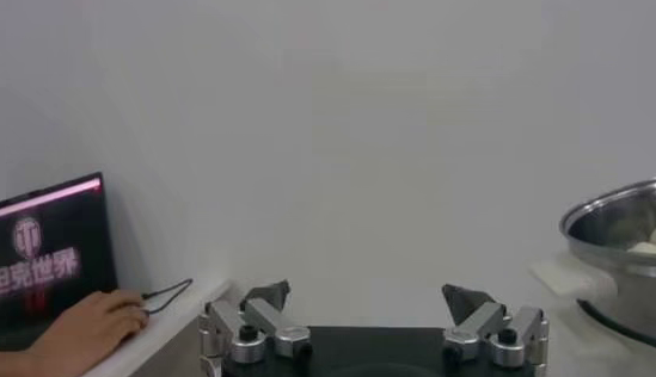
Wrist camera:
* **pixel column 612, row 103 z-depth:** 57.5 cm
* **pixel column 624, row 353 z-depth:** 30.9 cm
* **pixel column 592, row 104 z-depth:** 58.1 cm
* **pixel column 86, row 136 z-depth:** 75.5 cm
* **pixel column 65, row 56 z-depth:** 74.5 cm
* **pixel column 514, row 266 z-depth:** 62.9 cm
